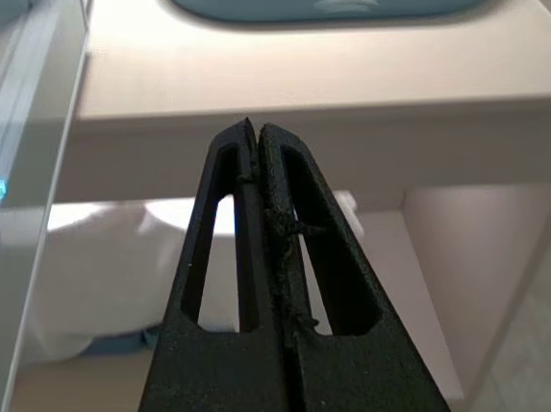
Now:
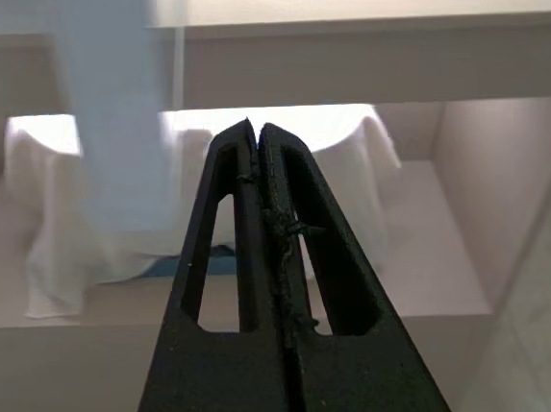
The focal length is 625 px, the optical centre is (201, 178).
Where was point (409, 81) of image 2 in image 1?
[356, 172]
